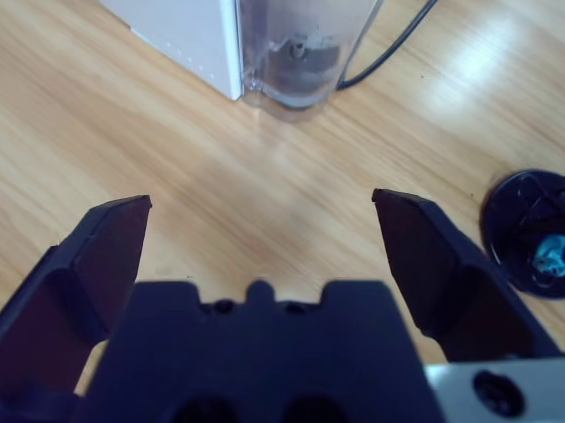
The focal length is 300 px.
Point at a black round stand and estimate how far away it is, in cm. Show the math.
Location: (527, 208)
Edges: (525, 170), (525, 291)
Apparent size = 291 − 170 = 121 px
Real size ≈ 10.2 cm
Distance from the camera = focal length × real size / apparent size = 300 × 10.2 / 121 = 25.3 cm
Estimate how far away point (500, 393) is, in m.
0.047
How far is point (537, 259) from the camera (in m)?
0.217
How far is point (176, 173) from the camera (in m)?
0.254
